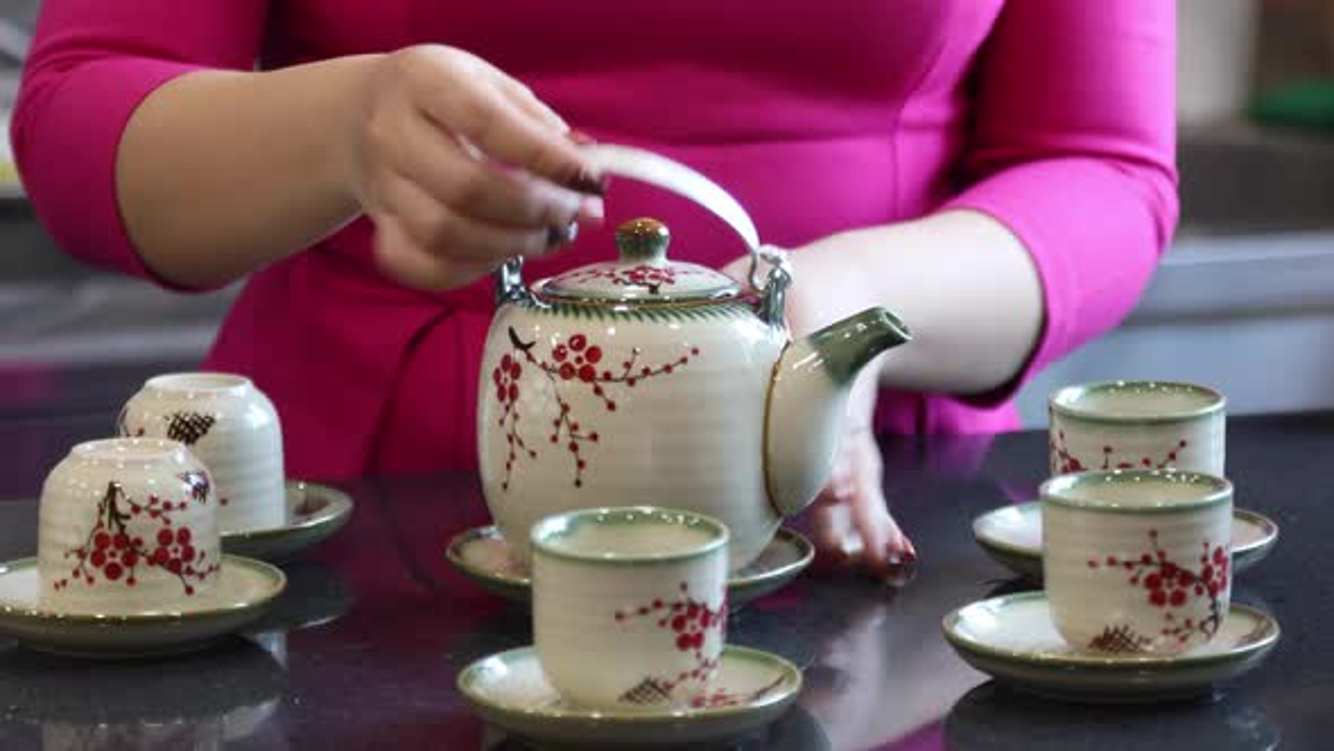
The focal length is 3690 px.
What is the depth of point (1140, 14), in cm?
181.7
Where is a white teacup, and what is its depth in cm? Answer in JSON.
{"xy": [629, 605], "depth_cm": 123.1}
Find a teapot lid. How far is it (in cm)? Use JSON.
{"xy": [640, 274], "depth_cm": 140.9}
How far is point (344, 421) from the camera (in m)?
1.725
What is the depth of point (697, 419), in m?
1.377
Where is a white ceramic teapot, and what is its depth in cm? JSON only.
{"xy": [663, 383], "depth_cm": 137.3}
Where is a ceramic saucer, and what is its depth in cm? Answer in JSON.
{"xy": [514, 575], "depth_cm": 139.7}
